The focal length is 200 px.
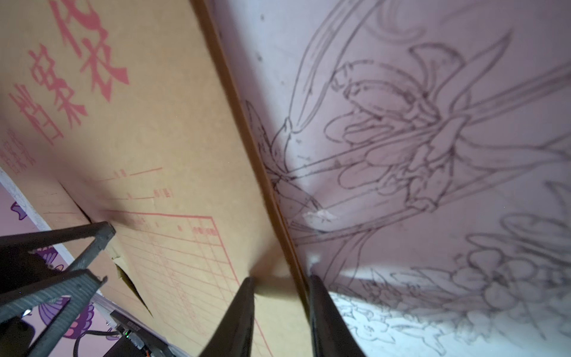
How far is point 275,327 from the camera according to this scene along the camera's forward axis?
4.54 inches

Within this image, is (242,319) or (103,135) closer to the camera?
(242,319)

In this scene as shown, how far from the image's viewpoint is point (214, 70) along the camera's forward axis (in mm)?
62

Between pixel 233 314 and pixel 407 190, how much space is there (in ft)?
0.23

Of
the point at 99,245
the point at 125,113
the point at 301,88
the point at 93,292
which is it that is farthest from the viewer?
the point at 99,245

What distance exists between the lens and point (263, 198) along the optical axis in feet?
0.26

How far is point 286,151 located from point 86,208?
9.27 inches

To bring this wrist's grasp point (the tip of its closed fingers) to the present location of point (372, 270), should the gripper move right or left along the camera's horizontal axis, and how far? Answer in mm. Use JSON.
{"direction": "right", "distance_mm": 36}

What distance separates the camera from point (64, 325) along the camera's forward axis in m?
0.13

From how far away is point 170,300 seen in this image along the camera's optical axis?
191 mm

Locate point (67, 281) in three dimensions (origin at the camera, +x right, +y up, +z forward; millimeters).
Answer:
(-129, -60, 121)

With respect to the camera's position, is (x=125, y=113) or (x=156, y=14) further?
(x=125, y=113)

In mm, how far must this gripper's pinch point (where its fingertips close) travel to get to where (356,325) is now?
40

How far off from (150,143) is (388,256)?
10.7 cm

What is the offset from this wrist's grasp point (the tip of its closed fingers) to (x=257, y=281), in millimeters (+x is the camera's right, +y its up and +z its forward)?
(-12, -1, 9)

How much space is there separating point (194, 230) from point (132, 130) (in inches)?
2.14

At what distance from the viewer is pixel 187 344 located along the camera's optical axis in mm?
227

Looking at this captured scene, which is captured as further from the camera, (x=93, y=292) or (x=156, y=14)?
(x=93, y=292)

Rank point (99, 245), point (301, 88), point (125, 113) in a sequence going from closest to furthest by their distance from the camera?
point (301, 88) < point (125, 113) < point (99, 245)

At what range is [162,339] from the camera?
0.34 meters

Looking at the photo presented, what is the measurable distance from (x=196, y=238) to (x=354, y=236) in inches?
3.32

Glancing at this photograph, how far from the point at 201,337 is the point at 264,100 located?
217mm

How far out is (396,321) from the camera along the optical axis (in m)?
0.09

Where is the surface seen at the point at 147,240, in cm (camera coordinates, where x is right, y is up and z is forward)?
(-10.0, -4.6, 15.1)

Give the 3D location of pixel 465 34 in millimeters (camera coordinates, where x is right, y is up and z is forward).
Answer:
(39, 28, 42)

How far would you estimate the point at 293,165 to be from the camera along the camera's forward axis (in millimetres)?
74

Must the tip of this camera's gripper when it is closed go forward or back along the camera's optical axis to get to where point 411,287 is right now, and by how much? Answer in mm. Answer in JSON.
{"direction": "back", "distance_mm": 20}
